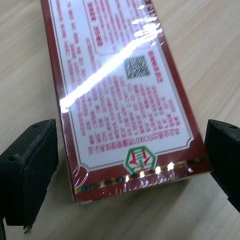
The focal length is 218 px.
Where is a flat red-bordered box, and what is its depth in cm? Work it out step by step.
Location: (120, 94)
Edges: (57, 102), (180, 80)
Size in pixels = √((180 - 57)² + (102 - 80)²) = 125 px
Actual size ≈ 5.8 cm
Distance from the camera = focal length × actual size / size in pixels = 218 × 5.8 / 125 = 10.1 cm
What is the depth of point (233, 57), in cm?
13.9
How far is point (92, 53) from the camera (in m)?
0.106
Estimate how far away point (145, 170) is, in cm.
9.1
